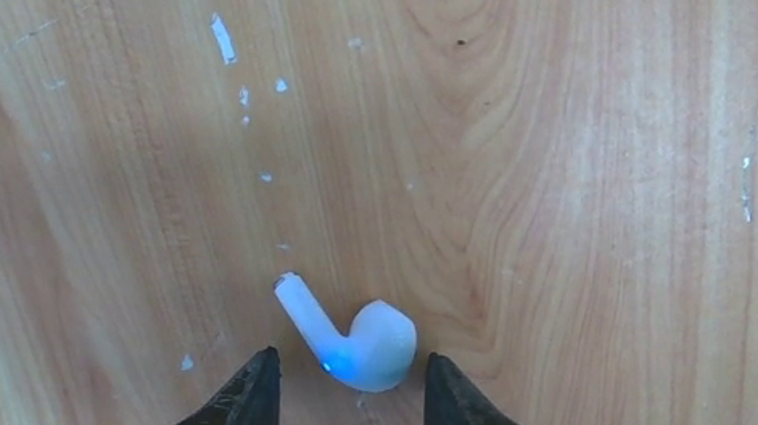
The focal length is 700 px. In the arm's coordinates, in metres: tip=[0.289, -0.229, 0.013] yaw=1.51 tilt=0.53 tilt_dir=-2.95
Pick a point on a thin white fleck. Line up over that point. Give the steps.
Thin white fleck: pixel (216, 24)
Where the gripper would land: (351, 366)
Offset right in the image ≈ -0.026 m
Offset up in the image ≈ 0.068 m
Image right, in the arm's axes = (cos(yaw), sin(yaw)) = (cos(1.51), sin(1.51)) = (0.061, 0.998)
Image up, in the arm's axes = (-sin(yaw), cos(yaw)) = (-0.998, 0.061)
Move = offset right * image right + offset up * image up = -0.026 * (0.061, 0.998) + 0.068 * (-0.998, 0.061) = (-0.069, -0.022) m
Target = tip + move = (0.289, -0.229) + (-0.069, -0.022) = (0.220, -0.251) m
Length of the move = sqrt((-0.069)^2 + (-0.022)^2) = 0.072 m
Lined up already (within 0.02 m)? 0.072 >= 0.02, so no
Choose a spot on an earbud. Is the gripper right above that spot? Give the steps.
Earbud: pixel (367, 358)
Where the gripper would land: (351, 366)
Offset right in the image ≈ 0.004 m
Offset up in the image ≈ 0.003 m
Image right, in the arm's axes = (cos(yaw), sin(yaw)) = (cos(1.51), sin(1.51)) = (0.061, 0.998)
Image up, in the arm's axes = (-sin(yaw), cos(yaw)) = (-0.998, 0.061)
Move = offset right * image right + offset up * image up = 0.004 * (0.061, 0.998) + 0.003 * (-0.998, 0.061) = (-0.003, 0.004) m
Target = tip + move = (0.289, -0.229) + (-0.003, 0.004) = (0.286, -0.225) m
Length of the move = sqrt((-0.003)^2 + 0.004^2) = 0.005 m
Lined up (within 0.02 m)? 0.005 < 0.02, so yes
